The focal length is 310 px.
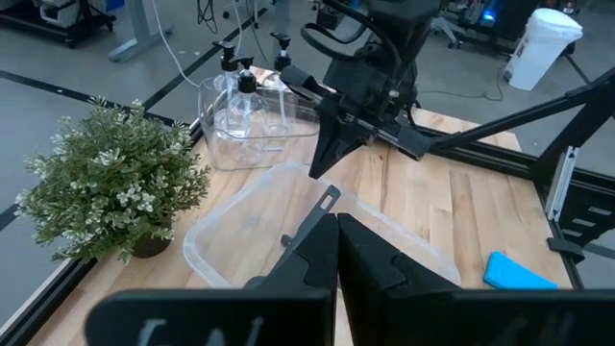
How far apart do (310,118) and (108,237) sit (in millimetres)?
492

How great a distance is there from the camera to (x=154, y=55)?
254.0cm

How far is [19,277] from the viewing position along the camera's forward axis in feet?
3.943

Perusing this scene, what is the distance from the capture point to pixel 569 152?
2.024 ft

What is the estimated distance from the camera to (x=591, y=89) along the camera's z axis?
544mm

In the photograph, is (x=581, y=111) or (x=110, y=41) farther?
(x=110, y=41)

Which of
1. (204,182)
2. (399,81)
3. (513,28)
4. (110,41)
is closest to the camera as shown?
(399,81)

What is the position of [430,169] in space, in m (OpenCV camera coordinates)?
(0.263, -0.014, 0.676)

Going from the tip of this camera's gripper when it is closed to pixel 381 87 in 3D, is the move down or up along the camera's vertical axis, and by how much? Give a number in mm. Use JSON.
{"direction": "up", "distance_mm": 96}

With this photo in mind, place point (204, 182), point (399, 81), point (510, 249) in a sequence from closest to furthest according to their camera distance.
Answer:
1. point (399, 81)
2. point (204, 182)
3. point (510, 249)

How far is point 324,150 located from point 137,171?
19.9 cm

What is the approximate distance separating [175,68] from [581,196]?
102.24 inches

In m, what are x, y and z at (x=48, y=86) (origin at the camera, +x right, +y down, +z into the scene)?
(-1.748, -0.595, 2.057)

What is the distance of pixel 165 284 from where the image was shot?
1.407ft

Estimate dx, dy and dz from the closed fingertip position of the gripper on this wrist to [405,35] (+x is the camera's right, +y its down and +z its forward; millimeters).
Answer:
(78, -148, 173)

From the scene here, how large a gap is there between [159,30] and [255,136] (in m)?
2.791

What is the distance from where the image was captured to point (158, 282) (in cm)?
42.9

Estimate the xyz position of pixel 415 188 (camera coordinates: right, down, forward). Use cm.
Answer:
(21.3, 2.6, 62.8)

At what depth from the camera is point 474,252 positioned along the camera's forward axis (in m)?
0.538

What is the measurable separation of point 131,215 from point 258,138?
280 millimetres

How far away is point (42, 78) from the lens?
6.925 ft

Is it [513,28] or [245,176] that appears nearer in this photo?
[245,176]

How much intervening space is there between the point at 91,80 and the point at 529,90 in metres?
3.844

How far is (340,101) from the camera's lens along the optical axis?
32.8cm

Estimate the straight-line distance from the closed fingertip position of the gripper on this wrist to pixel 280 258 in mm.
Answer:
373

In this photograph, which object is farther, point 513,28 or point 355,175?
point 513,28

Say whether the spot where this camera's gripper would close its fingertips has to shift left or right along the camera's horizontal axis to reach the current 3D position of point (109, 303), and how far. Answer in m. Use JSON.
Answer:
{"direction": "left", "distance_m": 0.032}
